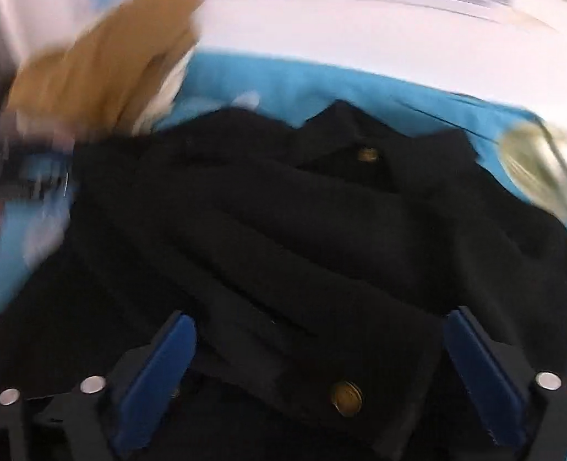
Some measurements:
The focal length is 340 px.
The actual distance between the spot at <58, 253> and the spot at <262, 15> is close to fourteen inches.
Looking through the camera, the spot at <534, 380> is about two inches away.
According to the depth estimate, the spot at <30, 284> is ten inches from the camera.
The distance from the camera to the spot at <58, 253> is eleven inches.
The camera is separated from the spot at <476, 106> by eleven inches.
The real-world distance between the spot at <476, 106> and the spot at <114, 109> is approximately fifteen inches.
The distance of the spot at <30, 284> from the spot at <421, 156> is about fifteen inches.
